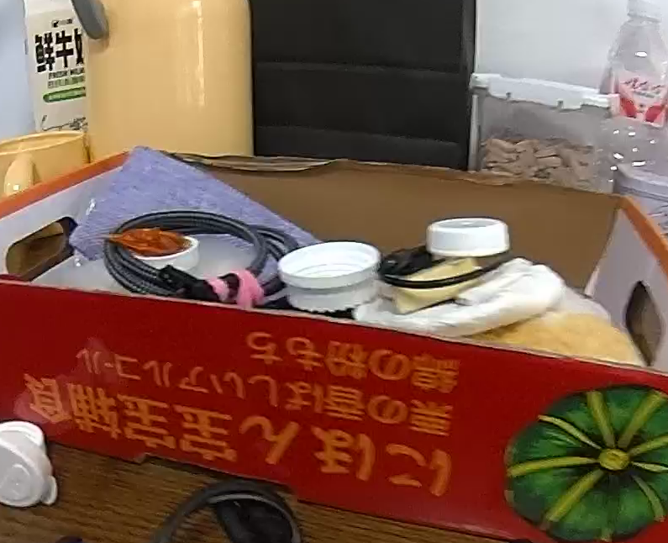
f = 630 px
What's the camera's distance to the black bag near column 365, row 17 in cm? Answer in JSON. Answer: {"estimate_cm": 53.0}
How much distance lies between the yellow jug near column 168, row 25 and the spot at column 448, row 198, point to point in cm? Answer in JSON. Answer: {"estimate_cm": 24.8}
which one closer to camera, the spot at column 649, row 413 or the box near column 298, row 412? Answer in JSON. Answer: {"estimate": "spot at column 649, row 413"}
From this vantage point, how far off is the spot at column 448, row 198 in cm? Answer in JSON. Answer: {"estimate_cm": 37.7}
